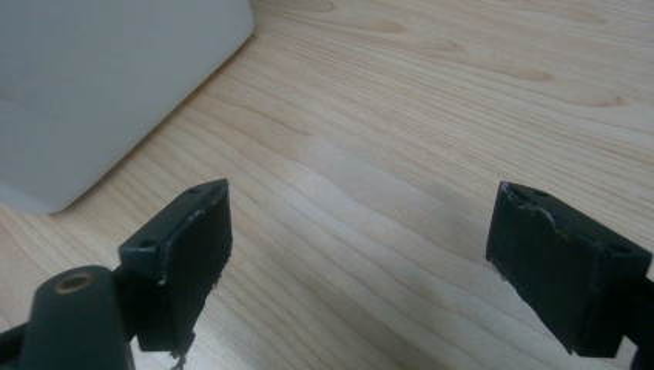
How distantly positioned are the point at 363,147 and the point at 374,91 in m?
0.037

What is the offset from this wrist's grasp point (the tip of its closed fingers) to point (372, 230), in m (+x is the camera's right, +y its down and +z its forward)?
(0.010, 0.012, 0.027)

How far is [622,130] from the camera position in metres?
0.152

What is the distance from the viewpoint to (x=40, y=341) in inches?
1.88

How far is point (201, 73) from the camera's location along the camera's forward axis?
0.598ft

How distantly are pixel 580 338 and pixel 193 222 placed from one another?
8.5 cm

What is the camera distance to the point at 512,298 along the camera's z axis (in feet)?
0.398

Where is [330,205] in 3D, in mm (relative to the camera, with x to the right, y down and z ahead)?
(2, 9, 146)

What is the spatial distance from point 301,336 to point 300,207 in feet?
0.172

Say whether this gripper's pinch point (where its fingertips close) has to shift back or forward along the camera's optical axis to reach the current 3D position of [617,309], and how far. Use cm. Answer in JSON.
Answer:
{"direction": "back", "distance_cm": 4.8}

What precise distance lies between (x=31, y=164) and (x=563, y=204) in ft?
0.585

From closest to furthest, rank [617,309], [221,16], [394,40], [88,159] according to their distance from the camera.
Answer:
[617,309], [88,159], [221,16], [394,40]

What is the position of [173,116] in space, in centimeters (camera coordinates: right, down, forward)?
(-8.3, -3.7, 18.2)

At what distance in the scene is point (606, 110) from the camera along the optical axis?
15.9cm

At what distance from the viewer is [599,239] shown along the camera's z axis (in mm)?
64

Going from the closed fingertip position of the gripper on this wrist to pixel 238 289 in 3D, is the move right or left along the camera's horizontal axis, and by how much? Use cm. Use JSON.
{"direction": "left", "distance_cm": 4.4}

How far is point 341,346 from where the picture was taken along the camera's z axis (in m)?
0.118

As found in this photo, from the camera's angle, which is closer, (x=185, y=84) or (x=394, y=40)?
(x=185, y=84)

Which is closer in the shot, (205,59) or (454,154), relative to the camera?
(454,154)

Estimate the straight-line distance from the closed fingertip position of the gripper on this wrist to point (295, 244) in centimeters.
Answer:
3.9

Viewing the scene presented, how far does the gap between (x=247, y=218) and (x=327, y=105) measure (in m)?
0.072

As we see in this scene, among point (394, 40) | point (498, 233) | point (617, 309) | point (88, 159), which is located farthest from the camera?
point (394, 40)

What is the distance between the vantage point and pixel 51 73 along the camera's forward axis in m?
0.121

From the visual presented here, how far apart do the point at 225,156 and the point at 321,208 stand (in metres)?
0.056

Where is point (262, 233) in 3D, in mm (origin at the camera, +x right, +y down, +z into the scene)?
(-27, 21, 143)

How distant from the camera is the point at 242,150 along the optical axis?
0.546 ft
